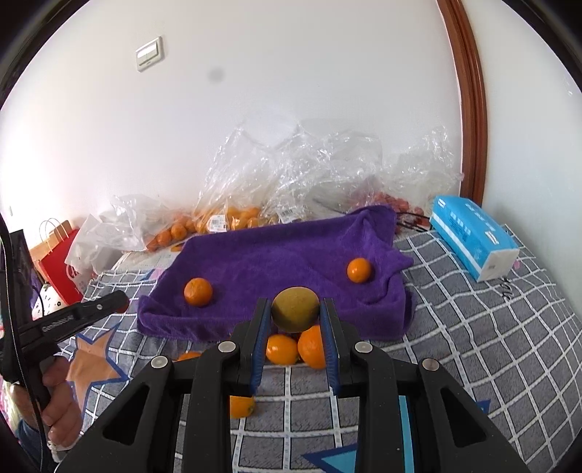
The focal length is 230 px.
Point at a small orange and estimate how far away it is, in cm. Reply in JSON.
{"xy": [358, 270], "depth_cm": 27.5}
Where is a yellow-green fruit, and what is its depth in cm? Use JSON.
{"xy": [295, 314], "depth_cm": 11.8}
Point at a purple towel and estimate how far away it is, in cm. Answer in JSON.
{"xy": [276, 258], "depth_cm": 36.0}
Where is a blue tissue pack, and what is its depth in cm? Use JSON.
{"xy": [473, 237], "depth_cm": 23.5}
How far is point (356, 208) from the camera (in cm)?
40.5
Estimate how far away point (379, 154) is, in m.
0.312
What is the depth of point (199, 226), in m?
0.491
